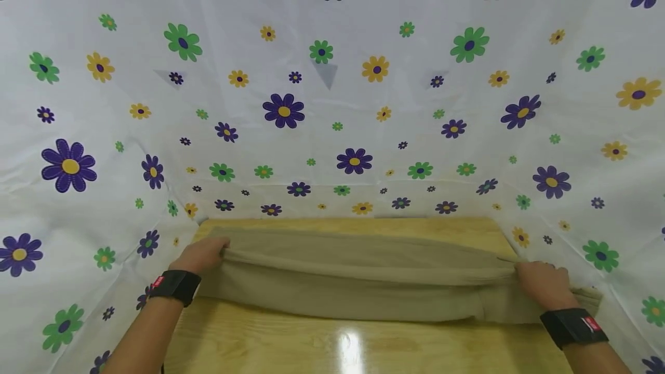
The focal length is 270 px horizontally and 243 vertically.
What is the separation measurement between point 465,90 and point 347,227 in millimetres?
556

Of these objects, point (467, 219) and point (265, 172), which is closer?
point (265, 172)

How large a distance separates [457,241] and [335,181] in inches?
17.58

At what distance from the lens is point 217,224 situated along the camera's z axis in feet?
3.010

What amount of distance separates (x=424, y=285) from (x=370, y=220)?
1.106ft

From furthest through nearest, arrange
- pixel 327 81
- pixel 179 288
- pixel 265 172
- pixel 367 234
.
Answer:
1. pixel 367 234
2. pixel 265 172
3. pixel 327 81
4. pixel 179 288

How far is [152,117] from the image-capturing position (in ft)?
2.141

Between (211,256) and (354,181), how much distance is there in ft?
1.410

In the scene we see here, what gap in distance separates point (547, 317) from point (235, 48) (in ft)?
2.620

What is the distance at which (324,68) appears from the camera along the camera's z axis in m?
0.567

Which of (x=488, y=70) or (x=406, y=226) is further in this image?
(x=406, y=226)

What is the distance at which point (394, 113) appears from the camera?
652mm

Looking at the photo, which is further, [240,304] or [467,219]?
[467,219]

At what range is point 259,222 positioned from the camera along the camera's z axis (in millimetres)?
897

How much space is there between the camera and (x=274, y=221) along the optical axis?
904 mm

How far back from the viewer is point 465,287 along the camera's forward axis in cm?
61.1

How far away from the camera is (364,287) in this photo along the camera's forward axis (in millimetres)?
631

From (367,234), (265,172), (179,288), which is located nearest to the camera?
(179,288)

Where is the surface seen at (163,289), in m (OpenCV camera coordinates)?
(-0.301, 0.191, 0.445)

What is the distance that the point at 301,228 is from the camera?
87.6 cm

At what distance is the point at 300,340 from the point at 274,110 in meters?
0.598

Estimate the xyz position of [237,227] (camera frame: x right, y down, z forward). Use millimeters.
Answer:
(-347, 148, 865)

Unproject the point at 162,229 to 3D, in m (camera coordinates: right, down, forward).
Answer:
(-0.468, 0.122, 0.688)
